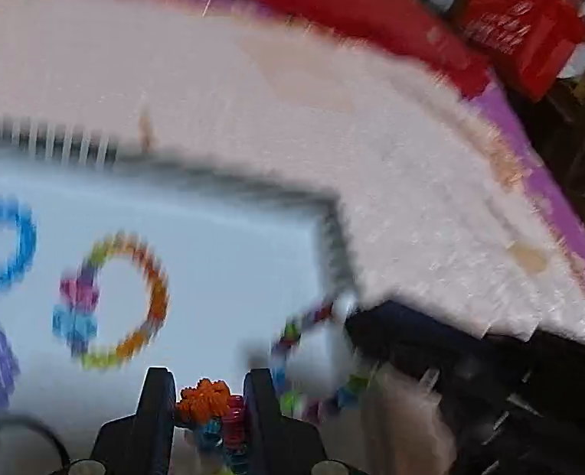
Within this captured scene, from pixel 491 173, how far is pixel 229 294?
425mm

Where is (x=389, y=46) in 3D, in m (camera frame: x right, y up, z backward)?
(0.148, 0.275, -0.635)

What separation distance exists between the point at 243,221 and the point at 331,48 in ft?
1.172

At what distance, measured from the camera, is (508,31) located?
106.5 cm

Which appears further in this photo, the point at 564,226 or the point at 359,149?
the point at 564,226

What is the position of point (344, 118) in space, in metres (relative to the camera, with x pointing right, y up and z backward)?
(0.055, 0.122, -0.473)

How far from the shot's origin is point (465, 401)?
0.123m

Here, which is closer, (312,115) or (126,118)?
(126,118)

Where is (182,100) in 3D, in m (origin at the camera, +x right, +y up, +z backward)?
(-0.092, 0.119, -0.386)

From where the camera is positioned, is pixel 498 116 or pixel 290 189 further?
pixel 498 116

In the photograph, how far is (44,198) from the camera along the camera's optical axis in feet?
0.845

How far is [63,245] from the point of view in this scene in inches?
9.61

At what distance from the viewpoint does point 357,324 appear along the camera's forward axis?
16.0 cm

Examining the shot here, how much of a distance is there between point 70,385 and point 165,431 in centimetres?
13.2

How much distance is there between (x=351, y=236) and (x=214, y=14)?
346mm

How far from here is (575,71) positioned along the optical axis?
107.3cm

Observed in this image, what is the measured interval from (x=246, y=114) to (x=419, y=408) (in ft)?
0.923

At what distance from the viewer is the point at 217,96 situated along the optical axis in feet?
1.343

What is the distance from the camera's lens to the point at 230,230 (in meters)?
0.304

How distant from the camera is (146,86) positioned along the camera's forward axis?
0.381 m

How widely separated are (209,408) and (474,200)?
1.448 ft

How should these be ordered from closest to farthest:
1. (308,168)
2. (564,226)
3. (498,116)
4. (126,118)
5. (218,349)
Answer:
(218,349) < (126,118) < (308,168) < (564,226) < (498,116)

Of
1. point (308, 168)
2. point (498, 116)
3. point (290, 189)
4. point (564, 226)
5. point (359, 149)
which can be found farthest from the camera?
point (498, 116)
